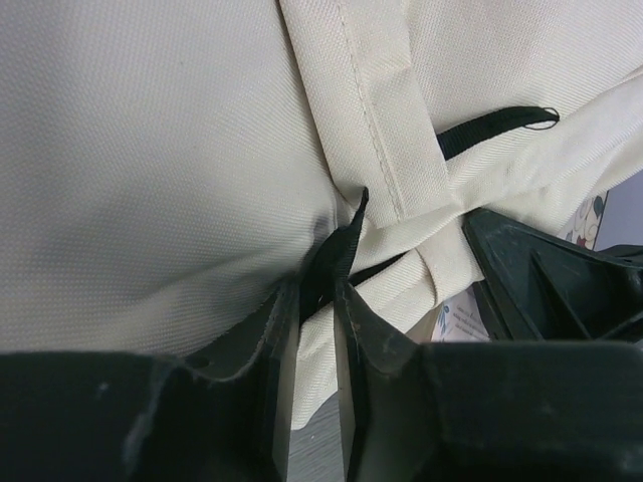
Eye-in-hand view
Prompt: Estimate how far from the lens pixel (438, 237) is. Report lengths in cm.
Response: 18.1

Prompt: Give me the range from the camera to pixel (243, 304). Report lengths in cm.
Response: 14.0

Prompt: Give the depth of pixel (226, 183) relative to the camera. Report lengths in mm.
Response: 120

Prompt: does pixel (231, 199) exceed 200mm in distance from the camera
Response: no

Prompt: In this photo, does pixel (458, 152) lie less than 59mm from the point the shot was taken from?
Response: no

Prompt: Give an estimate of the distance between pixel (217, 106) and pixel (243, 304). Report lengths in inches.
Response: 2.6

